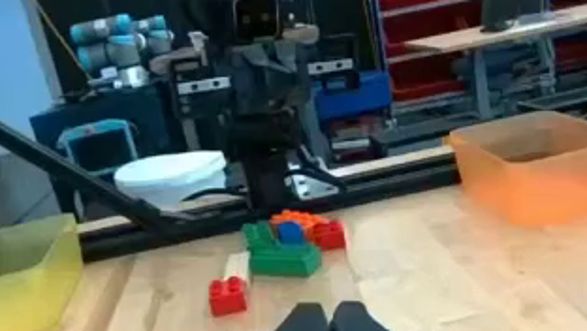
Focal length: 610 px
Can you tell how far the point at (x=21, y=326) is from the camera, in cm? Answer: roughly 57.2 cm
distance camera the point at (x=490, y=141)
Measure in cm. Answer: roughly 75.1 cm
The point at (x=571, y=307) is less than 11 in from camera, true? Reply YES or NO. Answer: NO
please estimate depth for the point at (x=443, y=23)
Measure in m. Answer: roughly 4.328 m
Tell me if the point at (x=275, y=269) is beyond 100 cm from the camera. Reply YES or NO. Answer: NO
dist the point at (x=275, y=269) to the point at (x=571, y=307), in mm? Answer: roughly 269 mm
